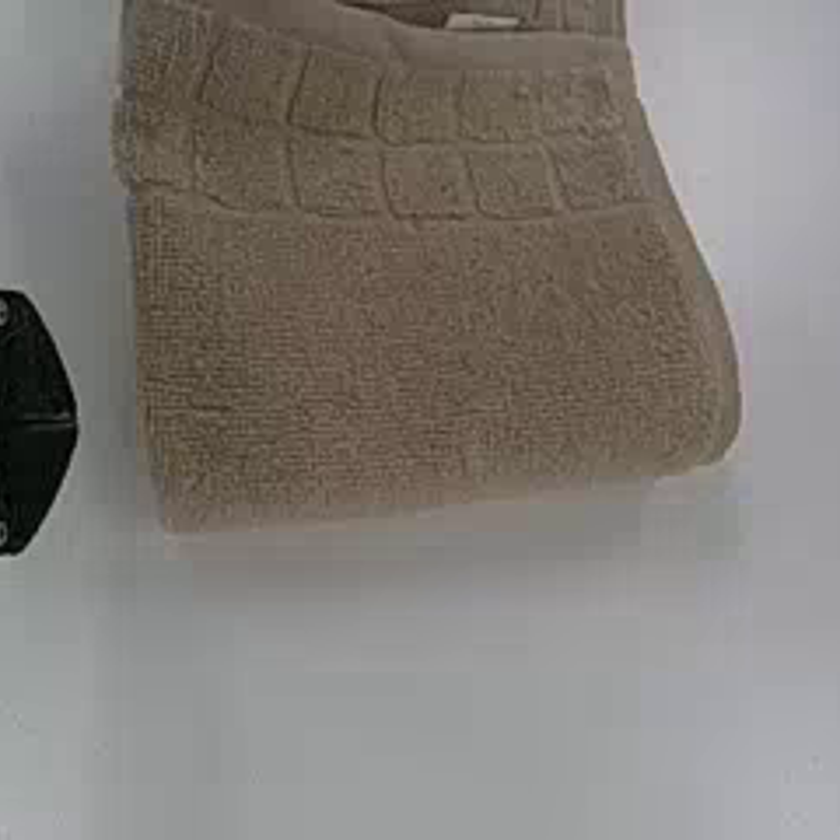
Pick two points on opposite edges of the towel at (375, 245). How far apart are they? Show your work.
Actual size ≈ 17.9 cm
Edge pixels: (137, 267), (681, 219)
Size in the image = √((681 - 137)² + (267 - 219)²) = 546 px
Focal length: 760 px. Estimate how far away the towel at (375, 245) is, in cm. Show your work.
Depth = focal length × actual size / size in the image = 760 × 17.9 / 546 = 24.9 cm
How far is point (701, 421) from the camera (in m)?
0.23
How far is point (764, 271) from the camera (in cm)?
29.1
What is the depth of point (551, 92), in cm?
26.4
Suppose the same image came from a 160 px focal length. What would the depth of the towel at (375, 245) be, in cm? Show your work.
Depth = focal length × actual size / size in the image = 160 × 17.9 / 546 = 5.2 cm
